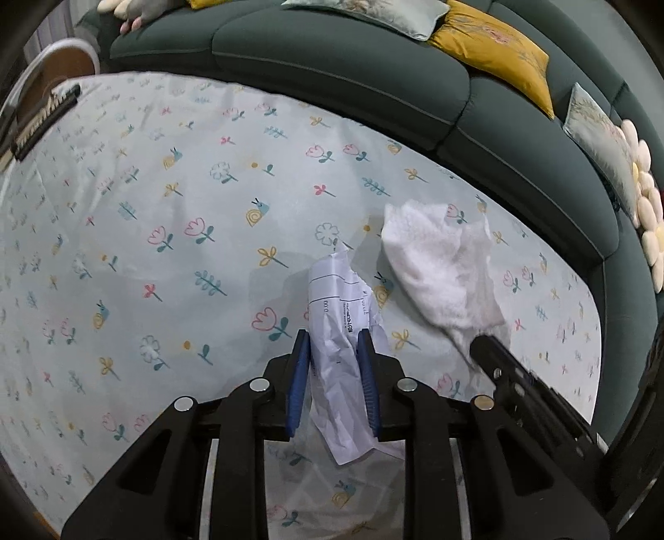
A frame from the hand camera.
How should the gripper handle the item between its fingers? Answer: Close the fingers gently around the middle of the crumpled paper and lift slowly so it doesn't tear.
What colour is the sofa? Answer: The sofa is dark green.
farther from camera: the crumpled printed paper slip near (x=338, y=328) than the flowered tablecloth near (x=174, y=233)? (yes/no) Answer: No
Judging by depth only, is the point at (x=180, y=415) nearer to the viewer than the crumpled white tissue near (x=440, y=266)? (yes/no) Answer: Yes
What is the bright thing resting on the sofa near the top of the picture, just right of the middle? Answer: It is a yellow cushion with a pattern on it.
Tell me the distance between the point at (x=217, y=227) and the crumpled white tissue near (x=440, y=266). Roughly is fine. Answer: About 150mm
